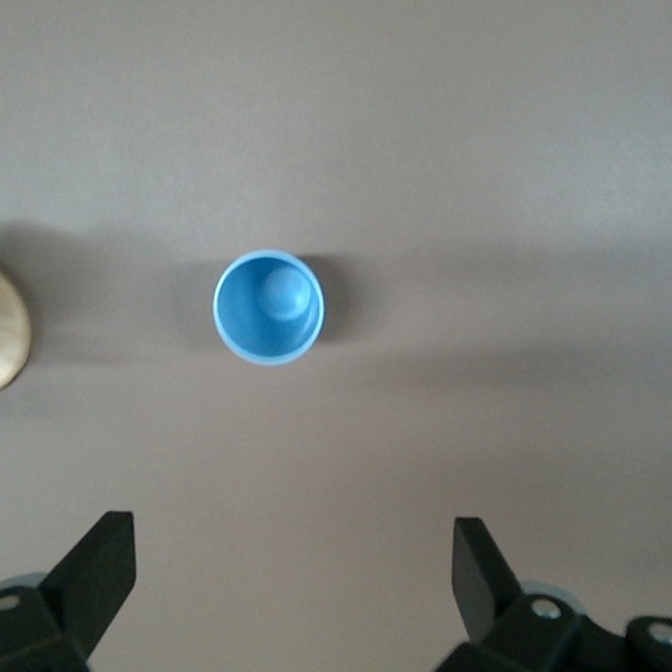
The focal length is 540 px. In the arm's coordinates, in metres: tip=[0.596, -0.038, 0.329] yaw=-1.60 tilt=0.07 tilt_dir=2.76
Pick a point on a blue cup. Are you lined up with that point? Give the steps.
Blue cup: pixel (266, 300)
Where the gripper would land: (326, 353)
Offset right in the picture ≈ -0.051 m
Offset up in the picture ≈ 0.050 m
Picture right, in the arm's axes = (cos(yaw), sin(yaw)) = (cos(-1.60), sin(-1.60)) = (-0.029, -1.000)
Picture up, in the arm's axes = (-sin(yaw), cos(yaw)) = (1.000, -0.029)
Move = offset right × picture right + offset up × picture up = -0.051 × (-0.029, -1.000) + 0.050 × (1.000, -0.029) = (0.051, 0.050) m
Target = tip + move = (0.596, -0.038) + (0.051, 0.050) = (0.647, 0.012) m
Length of the move = √(0.051² + 0.050²) = 0.071 m
Lined up (within 0.02 m)? 0.071 ≥ 0.02, so no
